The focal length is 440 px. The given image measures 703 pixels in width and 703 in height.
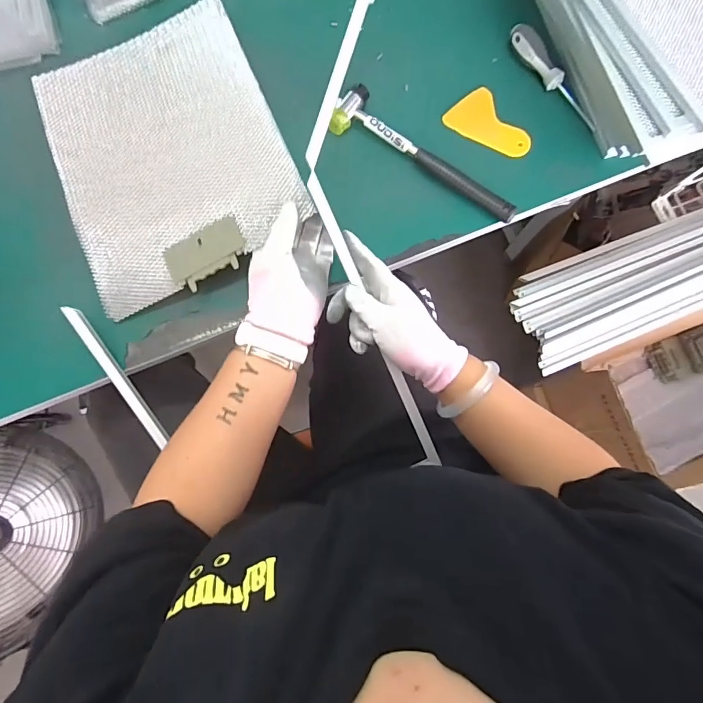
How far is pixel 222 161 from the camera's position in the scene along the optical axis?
47.6 cm

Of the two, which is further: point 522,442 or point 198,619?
point 522,442

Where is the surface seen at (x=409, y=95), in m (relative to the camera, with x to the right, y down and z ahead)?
(0.071, -0.314, 0.536)

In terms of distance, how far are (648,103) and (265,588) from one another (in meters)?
0.567

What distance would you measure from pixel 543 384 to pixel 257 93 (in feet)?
2.773

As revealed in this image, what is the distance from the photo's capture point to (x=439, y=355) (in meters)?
0.423

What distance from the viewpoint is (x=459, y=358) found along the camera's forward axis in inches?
16.72

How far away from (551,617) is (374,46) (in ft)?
1.999

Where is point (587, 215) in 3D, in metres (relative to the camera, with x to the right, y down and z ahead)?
(0.583, -0.337, 1.083)

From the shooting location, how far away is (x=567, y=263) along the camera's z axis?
0.702 m

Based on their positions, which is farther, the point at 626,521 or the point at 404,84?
the point at 404,84

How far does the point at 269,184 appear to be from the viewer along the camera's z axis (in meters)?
0.460

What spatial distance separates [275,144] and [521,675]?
1.585 feet

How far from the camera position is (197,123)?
488mm

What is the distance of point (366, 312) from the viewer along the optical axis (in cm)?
42.7

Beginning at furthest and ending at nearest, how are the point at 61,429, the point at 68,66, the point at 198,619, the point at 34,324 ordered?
the point at 61,429 > the point at 34,324 > the point at 68,66 > the point at 198,619

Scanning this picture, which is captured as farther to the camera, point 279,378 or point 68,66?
point 68,66

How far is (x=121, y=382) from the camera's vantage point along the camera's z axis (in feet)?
1.545

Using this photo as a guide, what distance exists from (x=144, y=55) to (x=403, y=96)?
311 mm

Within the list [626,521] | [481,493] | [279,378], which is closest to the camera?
[626,521]

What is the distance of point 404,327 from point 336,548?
211 millimetres

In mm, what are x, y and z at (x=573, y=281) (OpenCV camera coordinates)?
(343, -109, 676)

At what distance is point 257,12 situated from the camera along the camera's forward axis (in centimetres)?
54.4
